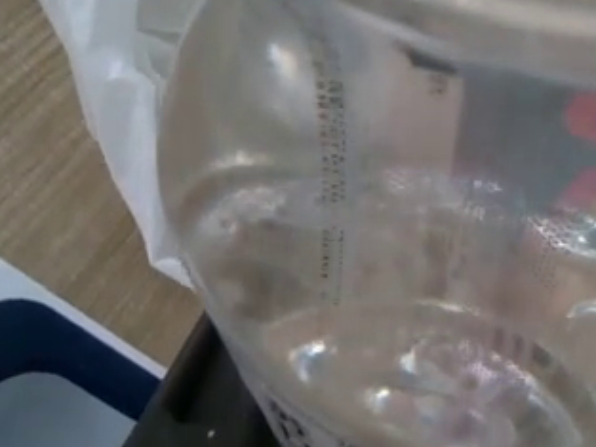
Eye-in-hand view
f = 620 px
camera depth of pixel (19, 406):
18.0 cm
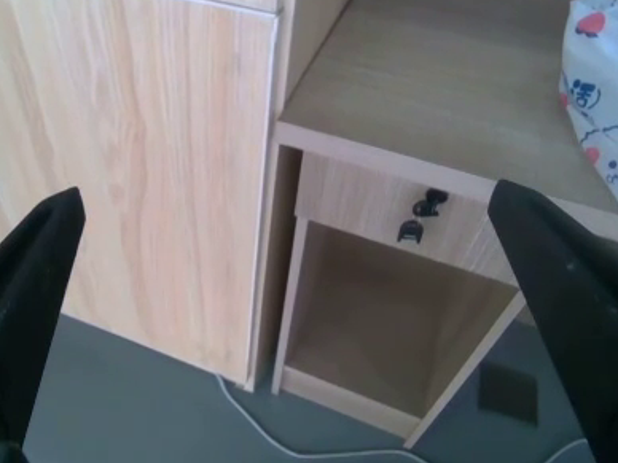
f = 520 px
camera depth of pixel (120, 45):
50.1 cm
